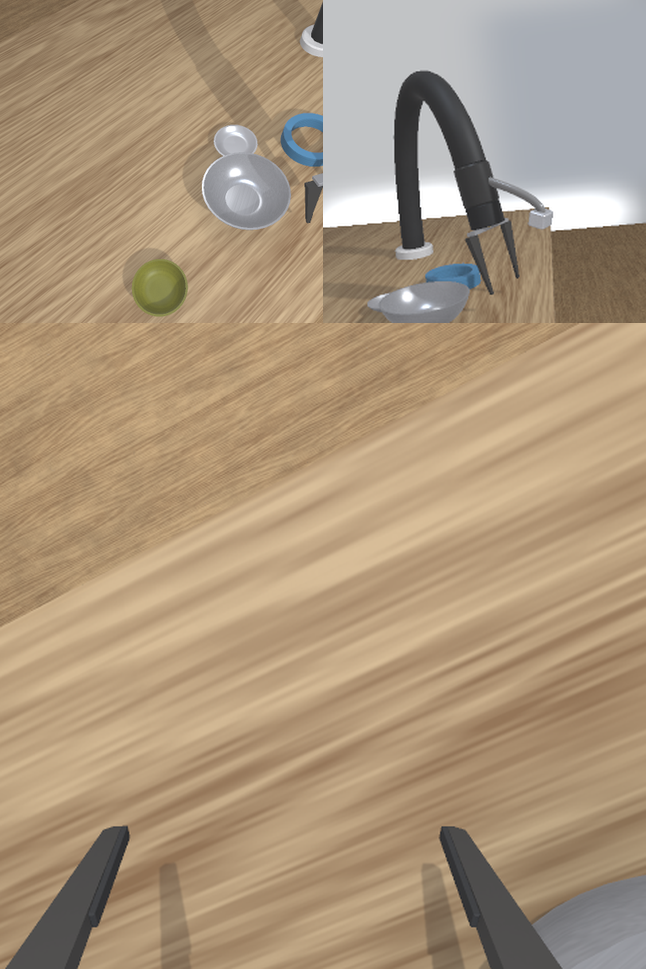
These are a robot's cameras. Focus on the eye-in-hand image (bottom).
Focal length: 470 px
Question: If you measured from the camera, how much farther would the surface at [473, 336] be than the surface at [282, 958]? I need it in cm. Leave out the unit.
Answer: 77.8

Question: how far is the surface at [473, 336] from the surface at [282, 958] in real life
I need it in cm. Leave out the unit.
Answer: 109.0

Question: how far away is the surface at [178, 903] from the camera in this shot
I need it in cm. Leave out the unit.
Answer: 15.1

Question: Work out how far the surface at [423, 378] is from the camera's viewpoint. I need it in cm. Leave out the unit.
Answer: 95.0

